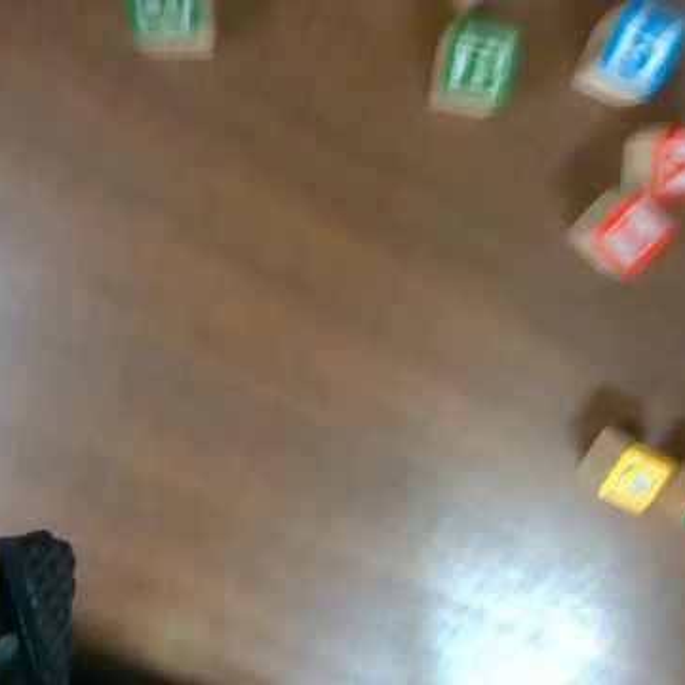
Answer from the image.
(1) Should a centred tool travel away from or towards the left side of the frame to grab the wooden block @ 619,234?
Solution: Away from
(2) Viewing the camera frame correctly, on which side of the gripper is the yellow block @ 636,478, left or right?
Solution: Right
